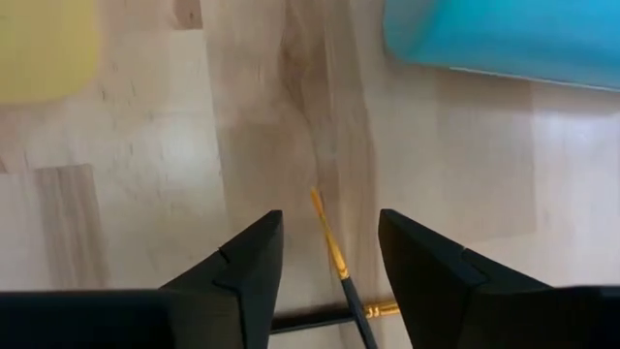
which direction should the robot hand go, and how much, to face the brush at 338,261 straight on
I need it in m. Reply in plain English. Aiming the tool tip at the brush at 338,261 without moving forward requires 0.00 m right and 0.02 m down.
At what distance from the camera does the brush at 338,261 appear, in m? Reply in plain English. The brush at 338,261 sits 0.12 m from the camera.
